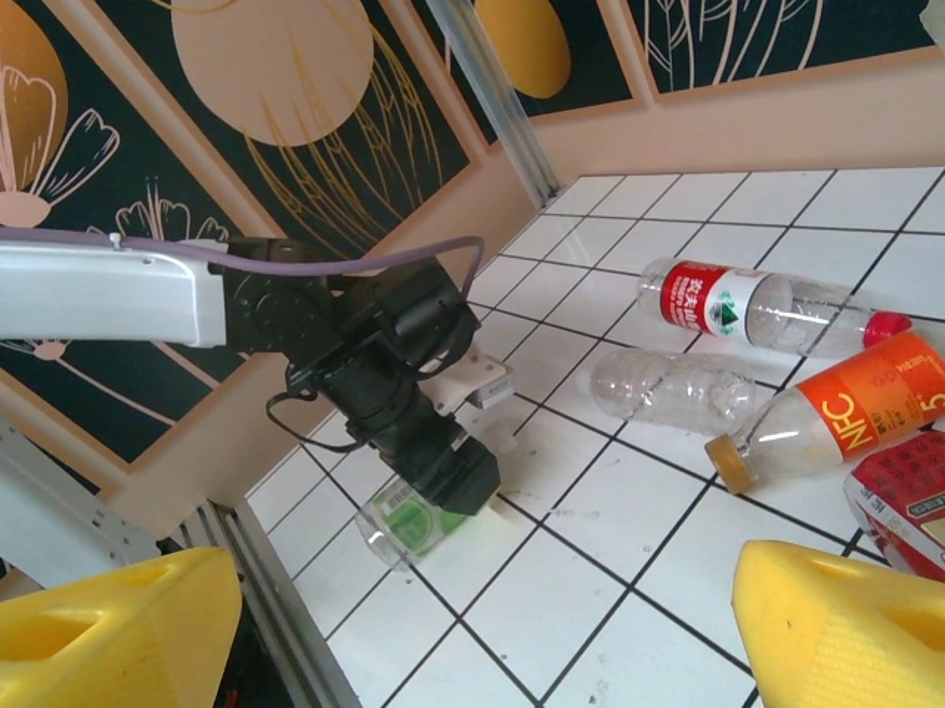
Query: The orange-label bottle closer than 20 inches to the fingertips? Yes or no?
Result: yes
